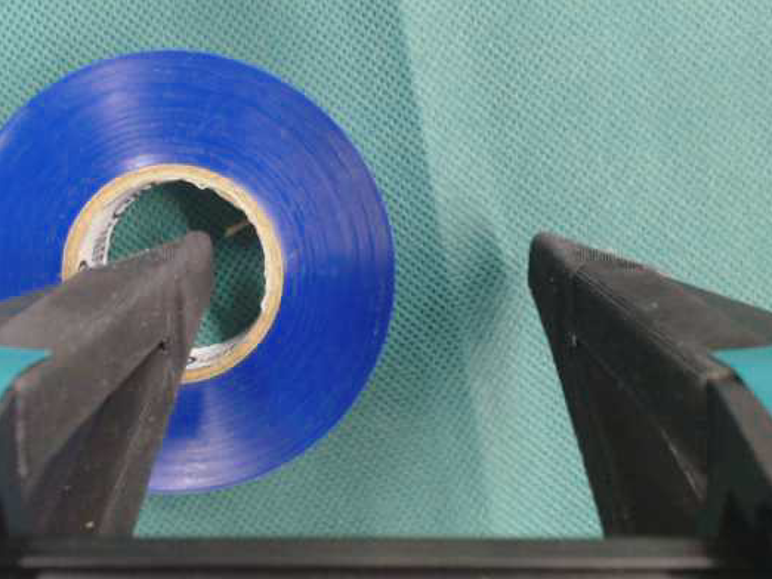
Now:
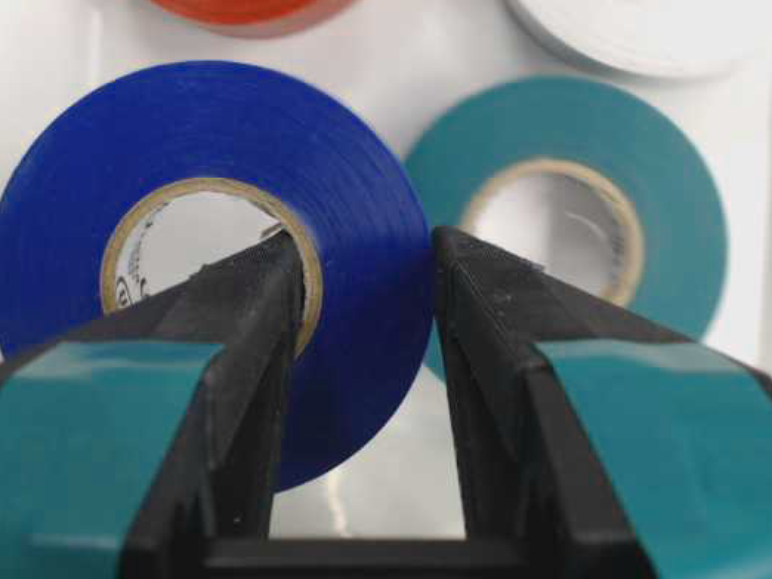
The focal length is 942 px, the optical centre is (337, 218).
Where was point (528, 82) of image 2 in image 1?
out of view
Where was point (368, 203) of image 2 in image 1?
moved
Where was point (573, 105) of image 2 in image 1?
out of view
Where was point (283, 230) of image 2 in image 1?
moved
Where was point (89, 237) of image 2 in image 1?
moved
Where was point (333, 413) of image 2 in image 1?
moved
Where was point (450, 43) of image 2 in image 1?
out of view
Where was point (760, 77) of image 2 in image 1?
out of view
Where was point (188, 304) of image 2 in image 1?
on the gripper
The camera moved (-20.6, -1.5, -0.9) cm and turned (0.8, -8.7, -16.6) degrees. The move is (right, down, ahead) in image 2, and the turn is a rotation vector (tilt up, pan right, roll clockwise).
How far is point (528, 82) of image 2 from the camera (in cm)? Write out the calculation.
Same point in image 1: out of view, so can't triangulate
Estimated depth ~ 19.3 cm
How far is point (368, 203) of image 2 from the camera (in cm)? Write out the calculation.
Same point in image 1: it moved, so can't triangulate
Estimated depth ~ 13.8 cm
